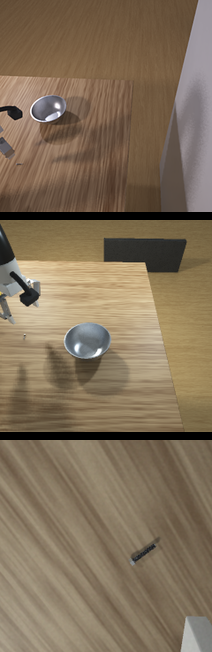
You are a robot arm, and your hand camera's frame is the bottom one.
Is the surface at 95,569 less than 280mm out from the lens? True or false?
True
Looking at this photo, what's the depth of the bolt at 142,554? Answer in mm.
Roughly 179mm
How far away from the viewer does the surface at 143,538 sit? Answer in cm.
Roughly 17.9cm
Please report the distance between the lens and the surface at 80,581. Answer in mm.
Roughly 190mm
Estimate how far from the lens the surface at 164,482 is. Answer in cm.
Roughly 16.6cm
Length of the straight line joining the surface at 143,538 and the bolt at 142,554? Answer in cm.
Roughly 1.0cm
